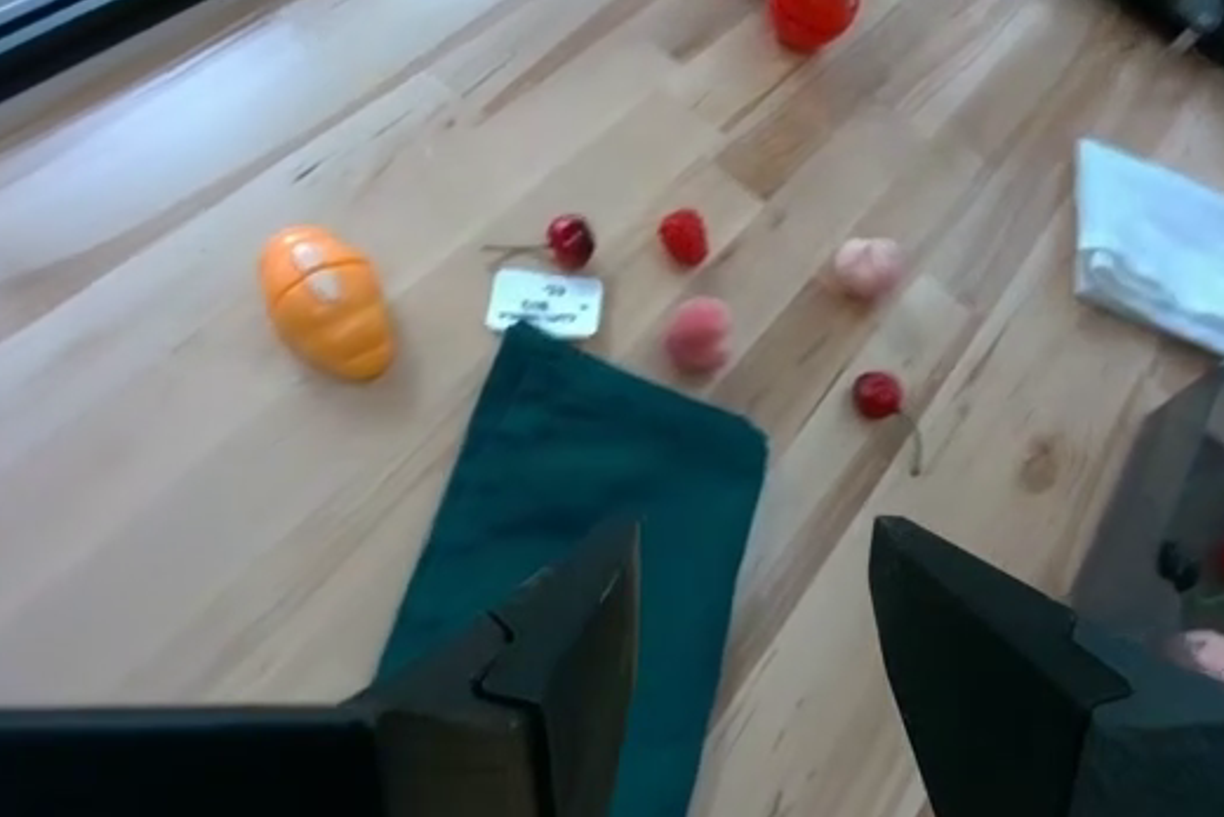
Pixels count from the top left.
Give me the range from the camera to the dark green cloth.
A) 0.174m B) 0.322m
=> B) 0.322m
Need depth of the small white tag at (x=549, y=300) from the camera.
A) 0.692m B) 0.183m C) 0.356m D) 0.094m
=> C) 0.356m
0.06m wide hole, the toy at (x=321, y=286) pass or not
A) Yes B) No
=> A) Yes
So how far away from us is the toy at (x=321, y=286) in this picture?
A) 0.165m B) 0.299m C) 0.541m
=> B) 0.299m
